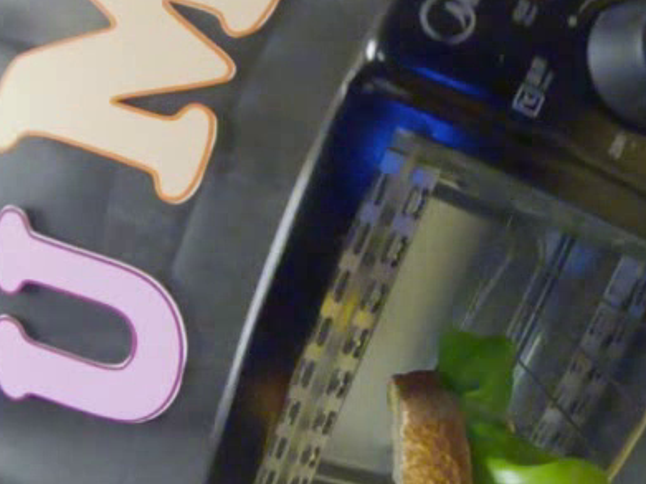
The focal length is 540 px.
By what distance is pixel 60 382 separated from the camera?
25.63 inches

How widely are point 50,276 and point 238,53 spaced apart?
1.231 feet

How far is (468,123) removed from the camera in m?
0.103

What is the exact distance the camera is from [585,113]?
10.0cm

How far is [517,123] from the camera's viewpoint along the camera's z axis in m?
0.101

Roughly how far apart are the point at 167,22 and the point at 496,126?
0.582 meters

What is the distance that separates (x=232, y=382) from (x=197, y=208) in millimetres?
513

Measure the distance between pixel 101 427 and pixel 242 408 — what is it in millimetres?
663

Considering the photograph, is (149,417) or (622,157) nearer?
(622,157)

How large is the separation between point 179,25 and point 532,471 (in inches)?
24.60

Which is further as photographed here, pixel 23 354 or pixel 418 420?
pixel 23 354

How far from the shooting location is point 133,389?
25.63 inches

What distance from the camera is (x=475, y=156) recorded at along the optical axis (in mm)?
109

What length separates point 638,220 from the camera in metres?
0.112

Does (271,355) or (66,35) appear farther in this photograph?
(66,35)

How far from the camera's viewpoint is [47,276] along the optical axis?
0.623 m

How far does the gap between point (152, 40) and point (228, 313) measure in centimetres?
37.6

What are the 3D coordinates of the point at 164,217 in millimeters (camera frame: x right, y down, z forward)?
(-186, -35, 611)

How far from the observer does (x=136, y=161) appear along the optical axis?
59.8 cm

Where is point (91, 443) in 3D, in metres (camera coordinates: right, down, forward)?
(-0.345, 0.304, 0.668)

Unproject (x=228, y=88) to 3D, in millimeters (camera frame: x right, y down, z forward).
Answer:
(-113, -196, 585)
